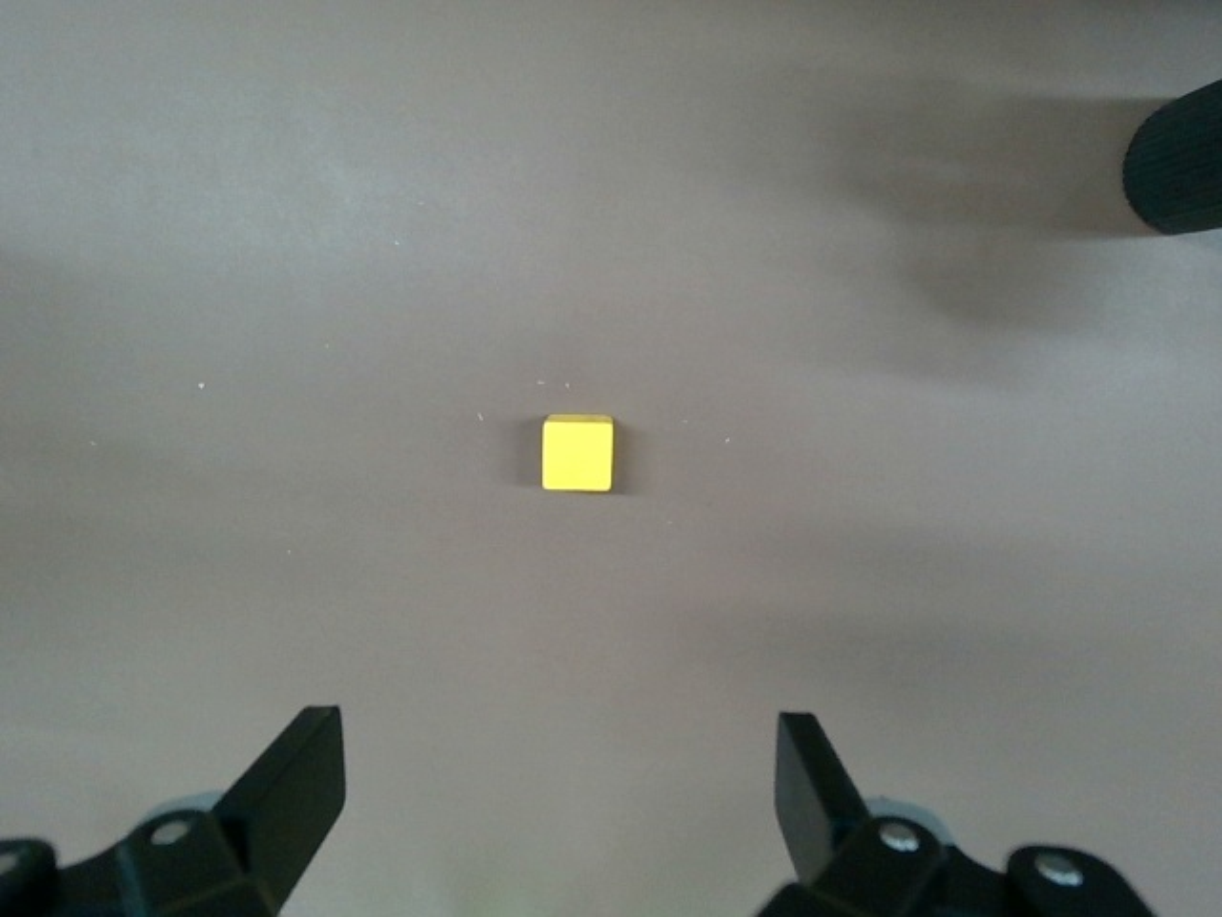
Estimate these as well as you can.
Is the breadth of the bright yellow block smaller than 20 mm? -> Nope.
